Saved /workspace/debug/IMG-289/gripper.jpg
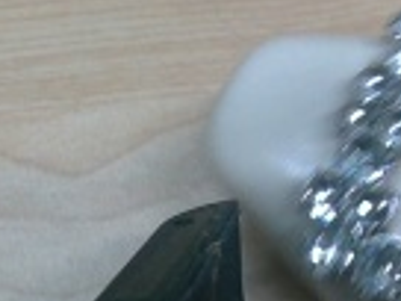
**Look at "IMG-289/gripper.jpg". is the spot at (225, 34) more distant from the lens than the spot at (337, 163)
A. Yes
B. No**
A

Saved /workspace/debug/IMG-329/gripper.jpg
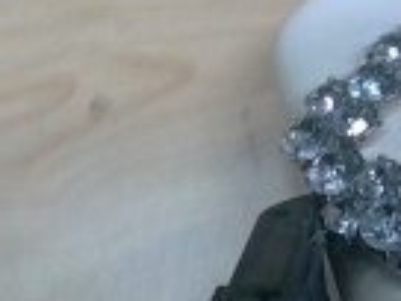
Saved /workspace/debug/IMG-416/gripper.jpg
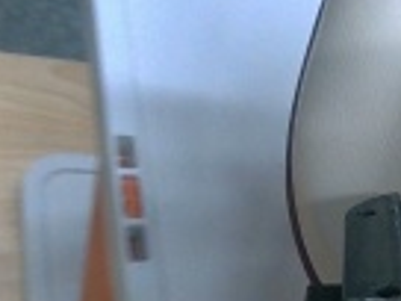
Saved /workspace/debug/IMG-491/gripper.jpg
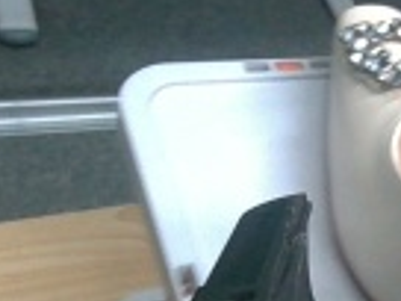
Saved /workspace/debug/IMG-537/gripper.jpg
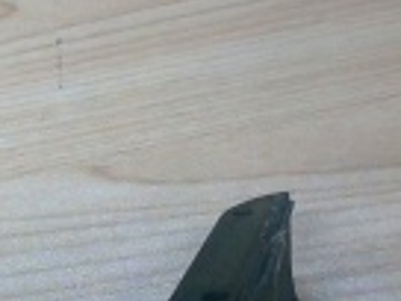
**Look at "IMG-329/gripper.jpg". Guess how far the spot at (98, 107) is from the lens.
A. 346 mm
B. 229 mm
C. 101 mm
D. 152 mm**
D

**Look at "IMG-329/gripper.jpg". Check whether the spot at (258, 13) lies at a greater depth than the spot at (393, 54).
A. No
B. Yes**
B

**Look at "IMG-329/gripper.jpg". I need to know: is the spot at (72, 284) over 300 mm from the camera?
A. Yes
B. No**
B

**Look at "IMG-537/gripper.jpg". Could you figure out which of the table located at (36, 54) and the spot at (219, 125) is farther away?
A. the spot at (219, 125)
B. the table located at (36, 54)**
B

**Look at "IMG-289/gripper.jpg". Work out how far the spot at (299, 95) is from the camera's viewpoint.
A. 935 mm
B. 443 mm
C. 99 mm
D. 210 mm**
C

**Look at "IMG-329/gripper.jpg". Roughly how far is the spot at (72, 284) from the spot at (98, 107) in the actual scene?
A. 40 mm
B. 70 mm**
A

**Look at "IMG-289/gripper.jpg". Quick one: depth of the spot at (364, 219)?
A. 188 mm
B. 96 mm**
B

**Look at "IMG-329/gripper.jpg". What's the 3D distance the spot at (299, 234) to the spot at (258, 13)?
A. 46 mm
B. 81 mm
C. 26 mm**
B

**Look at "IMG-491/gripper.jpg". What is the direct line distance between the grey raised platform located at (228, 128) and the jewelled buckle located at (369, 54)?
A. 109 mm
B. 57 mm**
B

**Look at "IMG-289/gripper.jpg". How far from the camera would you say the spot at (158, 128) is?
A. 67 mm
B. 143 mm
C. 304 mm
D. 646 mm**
B

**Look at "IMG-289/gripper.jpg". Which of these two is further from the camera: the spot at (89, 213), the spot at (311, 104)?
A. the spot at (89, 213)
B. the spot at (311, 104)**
A

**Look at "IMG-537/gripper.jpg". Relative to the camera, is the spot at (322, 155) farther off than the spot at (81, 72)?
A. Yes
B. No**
B

